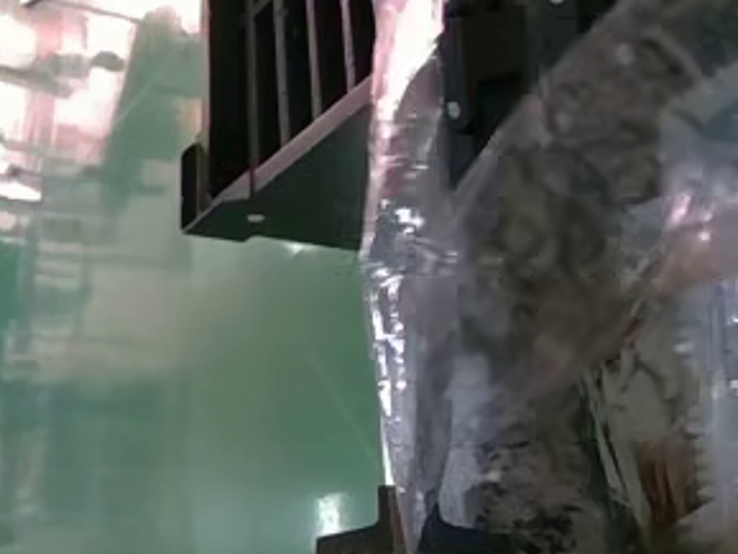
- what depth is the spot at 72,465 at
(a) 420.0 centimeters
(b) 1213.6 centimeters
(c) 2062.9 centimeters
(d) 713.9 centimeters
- (a)
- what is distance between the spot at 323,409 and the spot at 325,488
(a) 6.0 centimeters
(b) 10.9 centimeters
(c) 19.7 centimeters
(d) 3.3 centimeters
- (c)
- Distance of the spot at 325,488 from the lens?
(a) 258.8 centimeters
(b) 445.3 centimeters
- (a)
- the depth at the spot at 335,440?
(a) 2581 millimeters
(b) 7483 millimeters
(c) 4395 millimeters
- (a)
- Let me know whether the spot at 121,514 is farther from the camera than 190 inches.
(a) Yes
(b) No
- (b)
